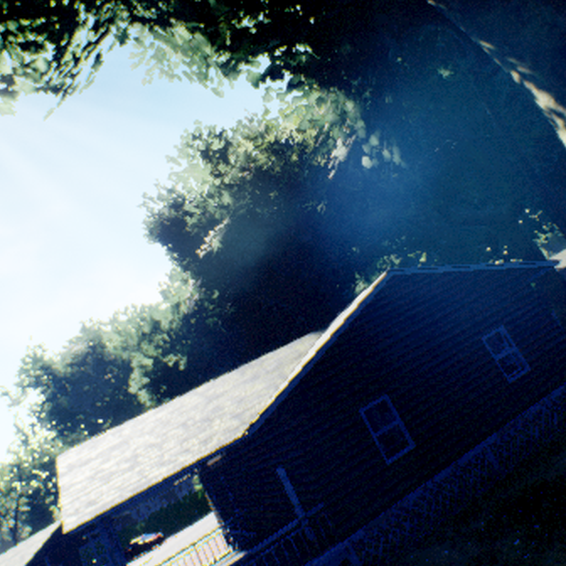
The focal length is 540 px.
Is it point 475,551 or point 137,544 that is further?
point 137,544

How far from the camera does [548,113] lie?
1071 cm

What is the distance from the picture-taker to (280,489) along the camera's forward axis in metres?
18.1

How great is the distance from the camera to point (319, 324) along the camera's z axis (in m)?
33.3

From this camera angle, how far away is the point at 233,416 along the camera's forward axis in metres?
15.7

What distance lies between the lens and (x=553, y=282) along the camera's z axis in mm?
32453

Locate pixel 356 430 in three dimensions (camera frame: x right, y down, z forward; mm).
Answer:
(2069, 3950, 15649)

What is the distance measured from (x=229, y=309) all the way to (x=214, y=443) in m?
16.3

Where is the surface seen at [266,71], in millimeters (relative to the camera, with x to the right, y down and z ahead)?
(-597, -8192, 19776)

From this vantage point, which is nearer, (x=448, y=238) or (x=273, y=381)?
(x=273, y=381)

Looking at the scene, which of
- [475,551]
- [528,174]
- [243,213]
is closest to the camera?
[475,551]

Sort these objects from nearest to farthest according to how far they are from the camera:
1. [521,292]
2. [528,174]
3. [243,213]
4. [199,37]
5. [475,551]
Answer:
[475,551], [199,37], [521,292], [528,174], [243,213]

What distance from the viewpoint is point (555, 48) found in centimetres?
967

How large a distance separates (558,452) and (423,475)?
3762 millimetres

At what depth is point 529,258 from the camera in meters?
33.0

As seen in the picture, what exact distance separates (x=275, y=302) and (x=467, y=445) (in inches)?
829

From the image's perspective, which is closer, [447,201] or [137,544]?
[447,201]

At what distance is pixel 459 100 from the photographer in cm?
2548

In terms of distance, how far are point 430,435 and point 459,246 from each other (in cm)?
2167

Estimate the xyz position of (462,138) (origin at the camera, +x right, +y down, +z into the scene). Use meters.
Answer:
(7.40, -6.01, 21.32)

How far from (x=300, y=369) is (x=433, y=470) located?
186 inches

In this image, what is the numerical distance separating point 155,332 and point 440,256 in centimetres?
1935

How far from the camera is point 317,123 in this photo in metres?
18.4
